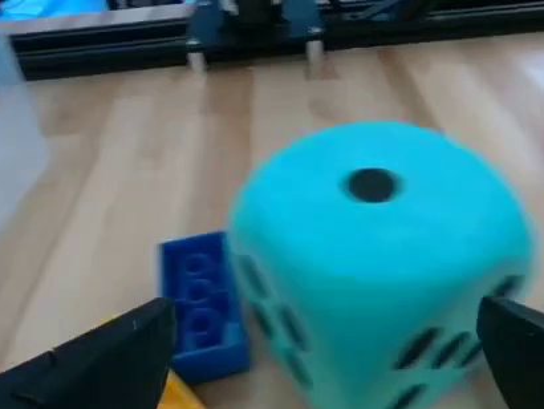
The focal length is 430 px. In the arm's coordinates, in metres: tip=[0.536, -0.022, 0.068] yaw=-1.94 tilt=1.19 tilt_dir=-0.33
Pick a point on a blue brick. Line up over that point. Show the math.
Blue brick: at (214, 351)
Spot straight below the gripper: (335, 333)
Offset right in the image ≈ -0.045 m
Offset up in the image ≈ 0.024 m (measured parallel to the ground, though from here the point appears below the landing spot)
Image right, in the arm's axes = (cos(yaw), sin(yaw)) = (cos(-1.94), sin(-1.94)) = (-0.361, -0.933)
Image up, in the arm's axes = (-sin(yaw), cos(yaw)) = (0.933, -0.361)
Move = offset right × image right + offset up × image up = -0.045 × (-0.361, -0.933) + 0.024 × (0.933, -0.361) = (0.039, 0.033) m
Target = tip + move = (0.536, -0.022) + (0.039, 0.033) = (0.575, 0.011) m
Length of the move = √(0.039² + 0.033²) = 0.051 m
Lined up already (within 0.02 m)? 0.051 ≥ 0.02, so no
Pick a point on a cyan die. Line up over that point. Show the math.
Cyan die: at (378, 234)
Spot straight below the gripper: (335, 333)
Offset right in the image ≈ 0.014 m
Offset up in the image ≈ 0.020 m
Image right, in the arm's axes = (cos(yaw), sin(yaw)) = (cos(-1.94), sin(-1.94)) = (-0.361, -0.933)
Image up, in the arm's axes = (-sin(yaw), cos(yaw)) = (0.933, -0.361)
Move = offset right × image right + offset up × image up = 0.014 × (-0.361, -0.933) + 0.020 × (0.933, -0.361) = (0.014, -0.020) m
Target = tip + move = (0.536, -0.022) + (0.014, -0.020) = (0.550, -0.042) m
Length of the move = √(0.014² + (-0.020)²) = 0.024 m
Lined up already (within 0.02 m)? 0.024 ≥ 0.02, so no
